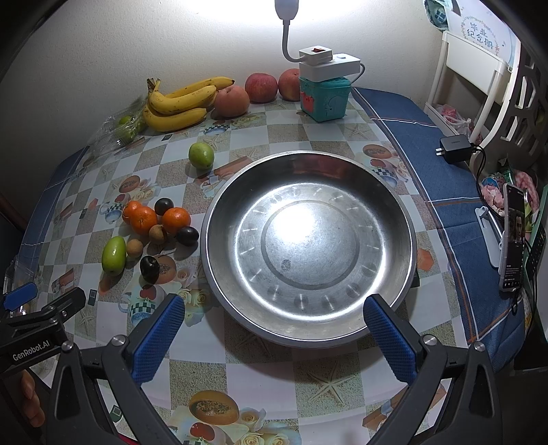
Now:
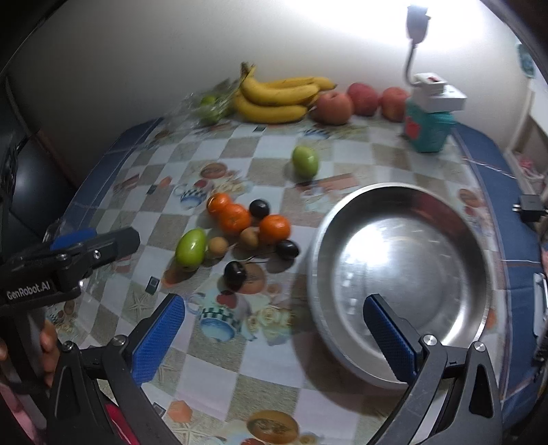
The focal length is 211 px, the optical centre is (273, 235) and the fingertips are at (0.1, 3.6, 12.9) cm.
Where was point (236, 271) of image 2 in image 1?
[149, 264]
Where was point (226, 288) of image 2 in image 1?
[145, 283]
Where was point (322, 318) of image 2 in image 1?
[217, 288]
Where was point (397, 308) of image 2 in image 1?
[306, 268]
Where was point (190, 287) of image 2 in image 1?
[119, 290]
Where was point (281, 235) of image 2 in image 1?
[179, 223]
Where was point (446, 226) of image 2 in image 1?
[348, 180]
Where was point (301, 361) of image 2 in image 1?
[219, 336]
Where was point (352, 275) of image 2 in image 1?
[252, 246]
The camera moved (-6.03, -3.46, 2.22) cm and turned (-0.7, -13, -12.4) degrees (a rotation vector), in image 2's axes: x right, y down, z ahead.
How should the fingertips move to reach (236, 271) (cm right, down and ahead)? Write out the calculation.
Same point in image 1: (149, 264)
Lens distortion: too large to triangulate
Depth ≈ 22.4 cm
Right of the camera = (x - centre x) × depth / focal length = (236 - 273) × 22.4 / 211 = -3.9 cm
Down from the camera = (y - centre y) × depth / focal length = (271 - 235) × 22.4 / 211 = 3.8 cm
From the fingertips = (right, down, depth) - fingertips = (-3.9, 3.8, 22.4) - (0.1, 3.6, 12.9) = (-4.0, 0.2, 9.5) cm
If I closed now, would that point be between the fingertips? no
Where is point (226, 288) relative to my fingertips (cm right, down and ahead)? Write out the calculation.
Same point in image 1: (145, 283)
Lens distortion: large, but it mostly cancels out here
With the camera's turn undone = (145, 283) rotated by (0.7, 13, 12.4) degrees = (197, 255)
Parallax in y = 255 - 288 = -33 px
Pixels from centre = 255 - 235 = 20 px
Depth = (focal length × move down - pixels from centre × move ahead) / parallax = (211 × (-3.46) - 20 × 2.22) / (-33) = (-730.06 - 44.4) / (-33) = -774.46 / (-33) = 23.5 cm
Right of the camera ≈ -5.4 cm
Down from the camera ≈ 6.2 cm
From the fingertips = (right, down, depth) - fingertips = (-5.4, 6.2, 23.5) - (0.1, 3.6, 12.9) = (-5.5, 2.6, 10.6) cm
If I closed now, would that point be between the fingertips? no
